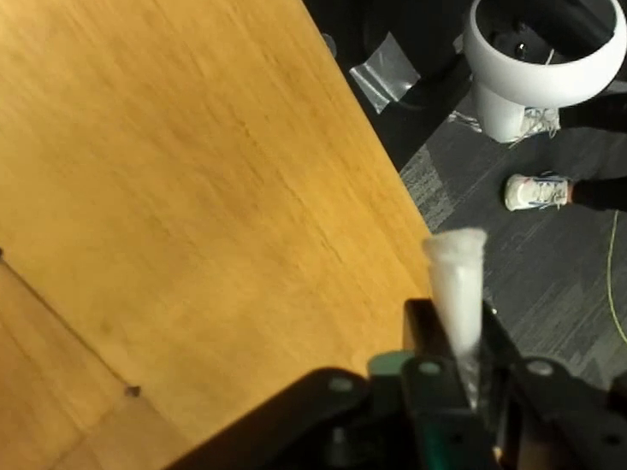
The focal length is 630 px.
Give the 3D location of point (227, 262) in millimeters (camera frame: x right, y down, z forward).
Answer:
(-33, 11, 242)

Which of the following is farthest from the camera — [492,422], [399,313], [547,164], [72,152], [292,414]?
[547,164]

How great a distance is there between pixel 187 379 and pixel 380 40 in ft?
0.950

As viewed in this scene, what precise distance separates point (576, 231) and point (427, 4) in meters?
1.564

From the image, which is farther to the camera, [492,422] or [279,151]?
[279,151]

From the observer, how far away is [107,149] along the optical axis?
214 mm

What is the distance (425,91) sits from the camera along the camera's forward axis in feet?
1.533

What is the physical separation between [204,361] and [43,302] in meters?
0.063

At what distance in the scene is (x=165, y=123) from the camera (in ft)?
0.733

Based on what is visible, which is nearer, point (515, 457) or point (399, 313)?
point (515, 457)

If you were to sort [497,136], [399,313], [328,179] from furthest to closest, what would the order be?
[497,136] → [399,313] → [328,179]

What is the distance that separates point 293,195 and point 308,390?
0.145m

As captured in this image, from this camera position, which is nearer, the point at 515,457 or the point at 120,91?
the point at 515,457

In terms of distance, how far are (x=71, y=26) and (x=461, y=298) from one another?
14.9cm

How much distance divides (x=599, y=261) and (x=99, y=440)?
195.8 centimetres

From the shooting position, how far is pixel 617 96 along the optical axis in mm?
1491

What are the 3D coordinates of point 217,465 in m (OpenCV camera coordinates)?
(-0.015, 0.036, 0.096)

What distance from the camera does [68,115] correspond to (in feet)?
0.677

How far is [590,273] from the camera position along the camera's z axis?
6.246 feet

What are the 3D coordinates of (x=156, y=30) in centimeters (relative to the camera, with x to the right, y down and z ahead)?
(-5.3, -7.0, 21.9)

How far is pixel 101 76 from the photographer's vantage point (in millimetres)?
210

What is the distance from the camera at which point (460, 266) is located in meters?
0.148

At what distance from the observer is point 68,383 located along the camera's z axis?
8.46 inches
